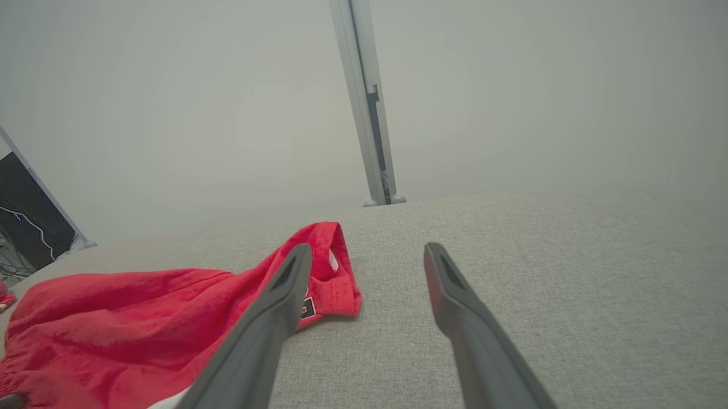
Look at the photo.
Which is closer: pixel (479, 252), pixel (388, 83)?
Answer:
pixel (479, 252)
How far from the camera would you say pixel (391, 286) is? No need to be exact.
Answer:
251 millimeters
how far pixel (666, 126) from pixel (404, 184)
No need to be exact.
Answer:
568 millimeters
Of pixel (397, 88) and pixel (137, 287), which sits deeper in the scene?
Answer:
pixel (397, 88)
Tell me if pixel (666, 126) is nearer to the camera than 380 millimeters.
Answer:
no
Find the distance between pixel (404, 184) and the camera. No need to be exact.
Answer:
715 millimeters
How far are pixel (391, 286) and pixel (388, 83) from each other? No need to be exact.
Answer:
498 millimeters
